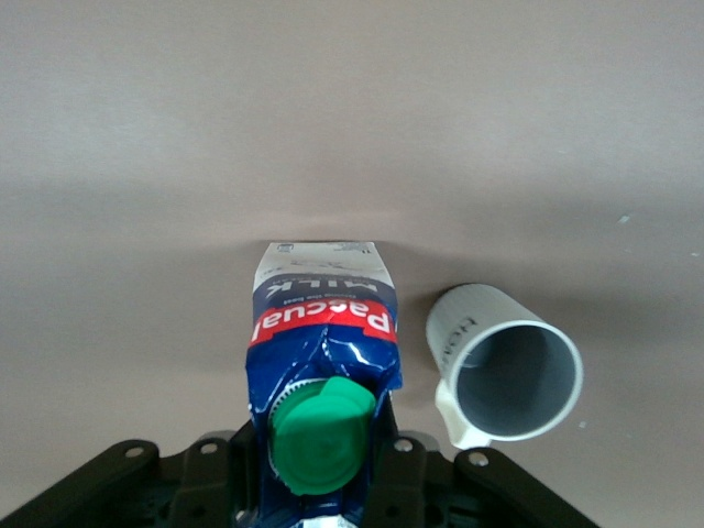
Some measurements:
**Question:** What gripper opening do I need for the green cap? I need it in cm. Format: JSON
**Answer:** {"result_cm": 2.8}

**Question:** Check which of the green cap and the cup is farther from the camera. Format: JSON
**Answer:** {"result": "cup"}

